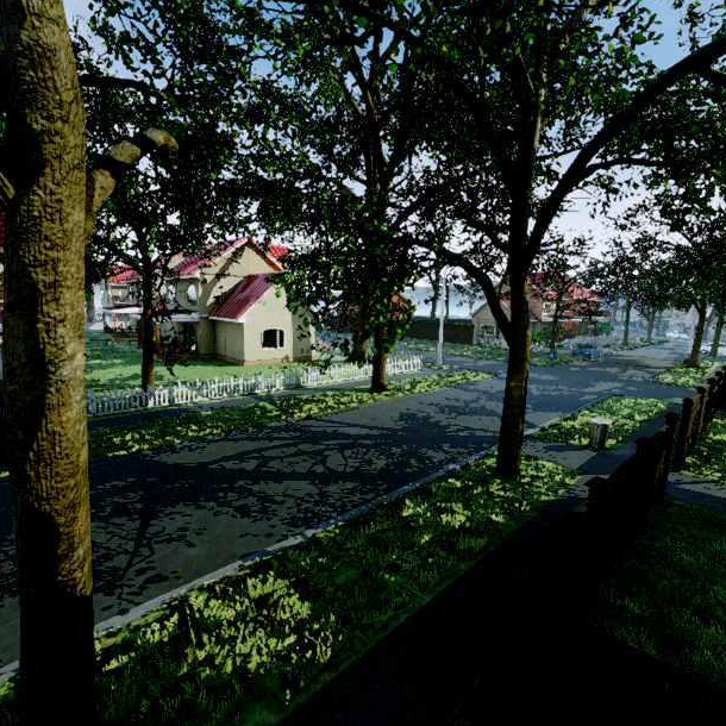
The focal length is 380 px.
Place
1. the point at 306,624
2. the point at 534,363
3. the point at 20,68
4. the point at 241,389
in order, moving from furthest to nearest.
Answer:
the point at 534,363
the point at 241,389
the point at 306,624
the point at 20,68

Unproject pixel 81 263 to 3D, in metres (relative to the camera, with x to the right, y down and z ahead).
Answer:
(-2.29, -0.81, 3.16)

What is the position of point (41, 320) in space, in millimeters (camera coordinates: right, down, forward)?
(-2435, -317, 2932)

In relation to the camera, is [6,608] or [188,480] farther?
[188,480]

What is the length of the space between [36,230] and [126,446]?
11.5 m

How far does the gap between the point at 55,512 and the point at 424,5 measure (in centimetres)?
757

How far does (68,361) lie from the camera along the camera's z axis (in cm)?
307

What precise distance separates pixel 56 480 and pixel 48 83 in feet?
9.85

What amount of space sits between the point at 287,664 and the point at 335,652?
24.9 inches

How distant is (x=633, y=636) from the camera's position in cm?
521

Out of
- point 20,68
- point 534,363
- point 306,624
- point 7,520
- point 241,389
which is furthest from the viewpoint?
point 534,363

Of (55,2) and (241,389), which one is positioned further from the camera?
(241,389)

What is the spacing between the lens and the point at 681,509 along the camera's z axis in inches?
352

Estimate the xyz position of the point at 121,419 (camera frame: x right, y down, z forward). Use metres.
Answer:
(-9.27, 2.19, 14.80)

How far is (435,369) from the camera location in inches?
1145

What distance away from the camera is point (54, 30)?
2.82 m

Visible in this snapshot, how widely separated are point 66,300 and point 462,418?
15463mm

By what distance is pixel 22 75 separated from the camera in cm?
276

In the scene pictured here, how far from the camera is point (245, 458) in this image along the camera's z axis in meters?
11.7

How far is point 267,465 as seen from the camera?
11.3 meters

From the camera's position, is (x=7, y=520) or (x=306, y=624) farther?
(x=7, y=520)

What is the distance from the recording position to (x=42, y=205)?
9.45 ft

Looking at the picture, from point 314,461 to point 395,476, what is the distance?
2.58 m
